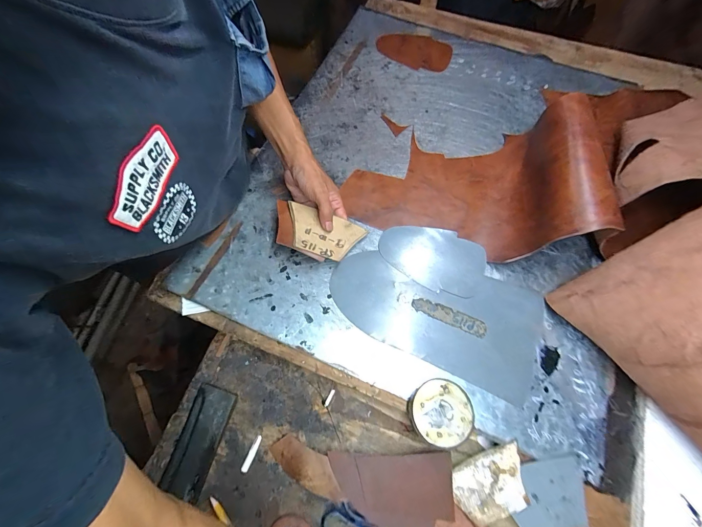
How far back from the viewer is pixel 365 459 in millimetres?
390

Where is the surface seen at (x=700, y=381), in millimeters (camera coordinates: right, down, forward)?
(364, 123, 318)

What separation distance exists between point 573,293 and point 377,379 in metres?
0.295

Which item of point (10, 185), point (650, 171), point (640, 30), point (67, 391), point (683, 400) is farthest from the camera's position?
point (640, 30)

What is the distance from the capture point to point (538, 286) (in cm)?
47.0

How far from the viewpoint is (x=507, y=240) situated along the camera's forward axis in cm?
47.1

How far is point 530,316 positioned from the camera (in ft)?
1.481

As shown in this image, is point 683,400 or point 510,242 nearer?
point 683,400

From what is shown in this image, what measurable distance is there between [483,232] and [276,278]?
339mm

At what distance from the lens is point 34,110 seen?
0.501 feet

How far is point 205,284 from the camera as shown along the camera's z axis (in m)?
0.448

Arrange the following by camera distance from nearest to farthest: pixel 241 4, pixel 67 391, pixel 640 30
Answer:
pixel 67 391
pixel 241 4
pixel 640 30

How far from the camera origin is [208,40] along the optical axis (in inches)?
10.16

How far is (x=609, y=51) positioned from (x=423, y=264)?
688 millimetres

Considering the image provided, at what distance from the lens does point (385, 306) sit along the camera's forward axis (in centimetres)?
45.5

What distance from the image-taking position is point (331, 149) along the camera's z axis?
1.873 ft

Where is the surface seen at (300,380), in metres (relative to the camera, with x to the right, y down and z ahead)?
(-0.072, 0.167, 0.435)

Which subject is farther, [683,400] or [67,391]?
[683,400]

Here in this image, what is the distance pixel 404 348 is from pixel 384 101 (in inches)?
19.11

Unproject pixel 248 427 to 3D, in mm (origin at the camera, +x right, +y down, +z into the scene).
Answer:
(-138, 221, 412)

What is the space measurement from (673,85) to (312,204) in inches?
31.59

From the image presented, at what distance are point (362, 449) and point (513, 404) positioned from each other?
20.9 centimetres
